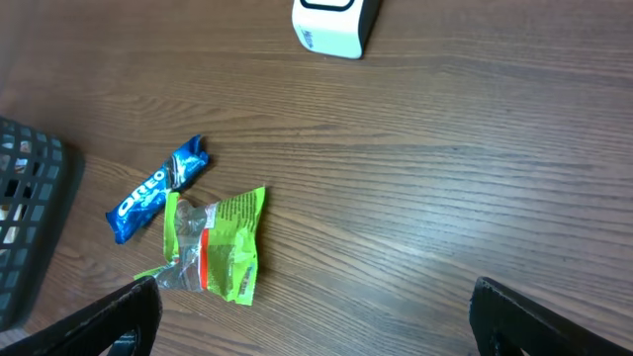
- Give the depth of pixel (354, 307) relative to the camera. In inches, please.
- 13.9 in.
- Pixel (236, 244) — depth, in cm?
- Roughly 39.3 cm.
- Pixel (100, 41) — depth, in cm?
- It's roughly 64.3 cm from the lens.
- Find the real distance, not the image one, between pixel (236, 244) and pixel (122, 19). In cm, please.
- Looks like 54.2 cm.
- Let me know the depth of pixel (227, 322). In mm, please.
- Roughly 406 mm.
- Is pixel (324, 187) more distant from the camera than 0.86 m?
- nope
